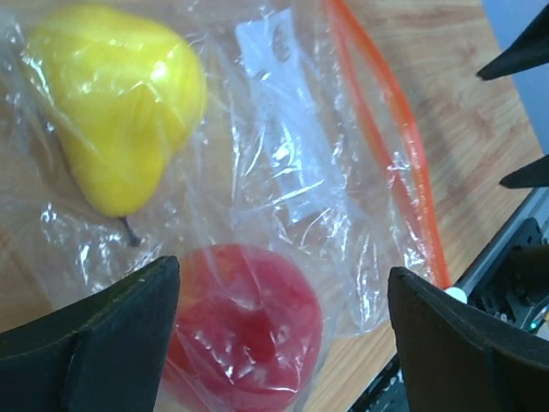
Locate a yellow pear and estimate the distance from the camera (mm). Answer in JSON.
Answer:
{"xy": [119, 101], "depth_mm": 170}

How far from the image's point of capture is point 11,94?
0.666 ft

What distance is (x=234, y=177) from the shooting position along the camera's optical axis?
0.270 meters

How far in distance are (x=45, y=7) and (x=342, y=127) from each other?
8.53 inches

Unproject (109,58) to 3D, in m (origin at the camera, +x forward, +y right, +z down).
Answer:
(0.166, -0.063, -0.057)

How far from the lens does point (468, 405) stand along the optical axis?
0.081m

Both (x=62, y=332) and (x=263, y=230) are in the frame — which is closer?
(x=62, y=332)

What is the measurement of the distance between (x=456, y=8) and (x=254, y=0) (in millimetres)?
360

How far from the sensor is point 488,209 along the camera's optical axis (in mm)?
475

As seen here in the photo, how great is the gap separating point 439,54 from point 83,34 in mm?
435

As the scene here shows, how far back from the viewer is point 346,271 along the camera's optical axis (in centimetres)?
31.1

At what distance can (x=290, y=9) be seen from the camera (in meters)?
0.344

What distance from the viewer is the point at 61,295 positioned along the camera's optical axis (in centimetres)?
19.5

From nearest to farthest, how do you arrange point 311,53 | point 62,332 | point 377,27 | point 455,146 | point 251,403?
1. point 62,332
2. point 251,403
3. point 311,53
4. point 377,27
5. point 455,146

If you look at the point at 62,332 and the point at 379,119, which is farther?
the point at 379,119

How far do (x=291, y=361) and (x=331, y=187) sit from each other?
0.571 ft

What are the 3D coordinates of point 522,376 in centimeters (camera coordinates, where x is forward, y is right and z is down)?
(6.3, 3.8, 2.6)

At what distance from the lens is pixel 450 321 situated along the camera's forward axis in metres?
0.092
